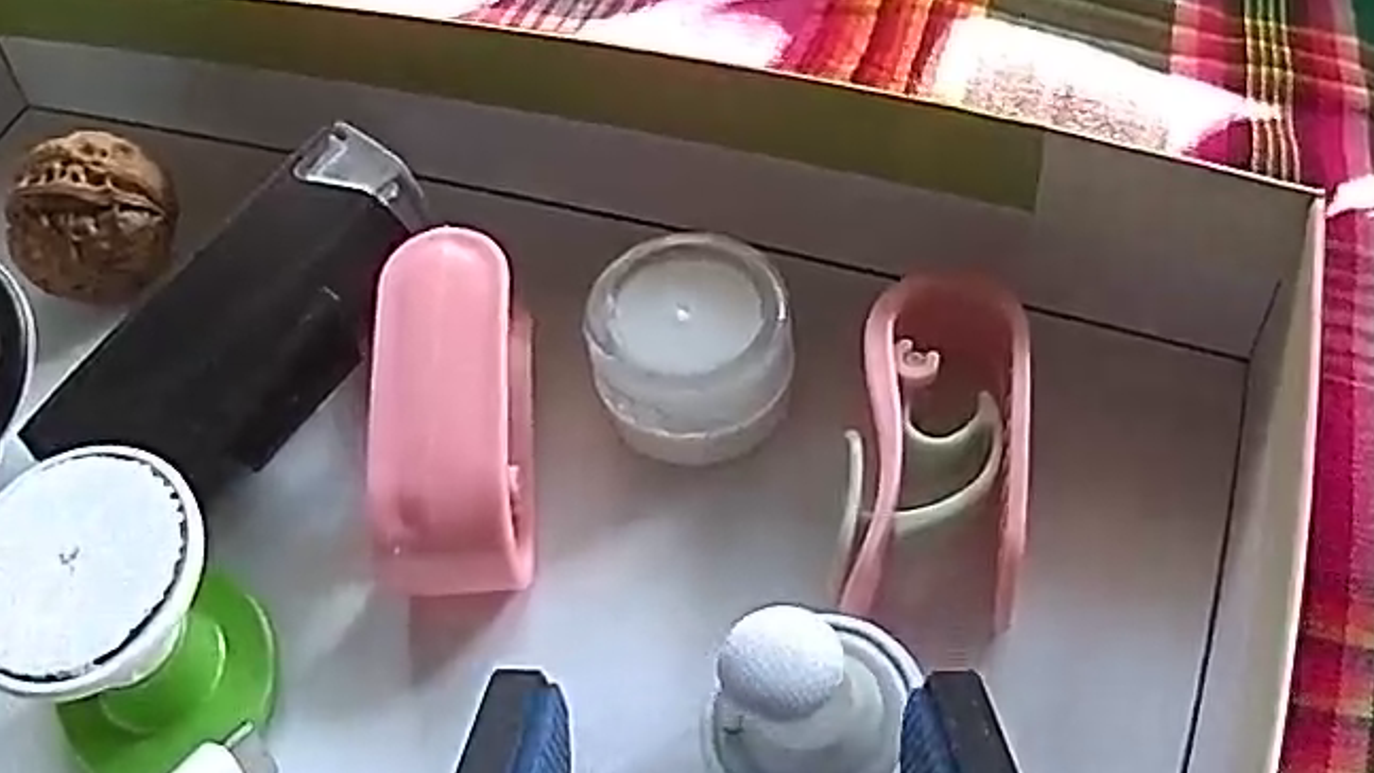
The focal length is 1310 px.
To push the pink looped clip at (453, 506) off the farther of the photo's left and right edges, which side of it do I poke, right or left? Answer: left
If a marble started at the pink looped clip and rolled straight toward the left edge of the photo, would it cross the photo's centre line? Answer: no
